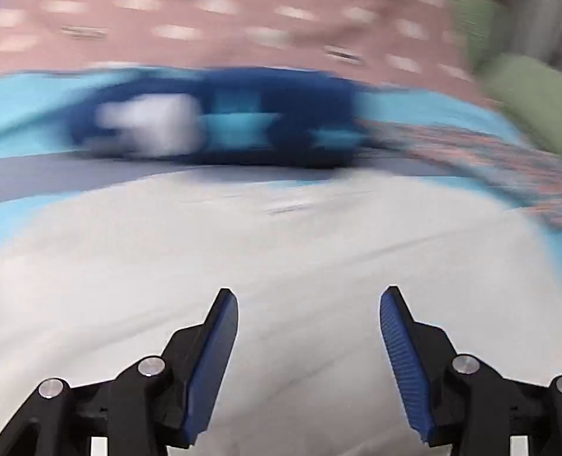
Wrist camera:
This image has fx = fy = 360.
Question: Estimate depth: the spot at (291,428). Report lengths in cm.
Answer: 15.0 cm

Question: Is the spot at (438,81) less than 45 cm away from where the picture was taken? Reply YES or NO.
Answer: NO

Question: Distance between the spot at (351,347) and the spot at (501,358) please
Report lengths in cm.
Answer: 10.2 cm

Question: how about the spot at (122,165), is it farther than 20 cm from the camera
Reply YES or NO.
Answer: YES

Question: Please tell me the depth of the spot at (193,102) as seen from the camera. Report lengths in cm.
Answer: 31.3 cm

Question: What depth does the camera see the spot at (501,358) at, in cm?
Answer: 18.8 cm

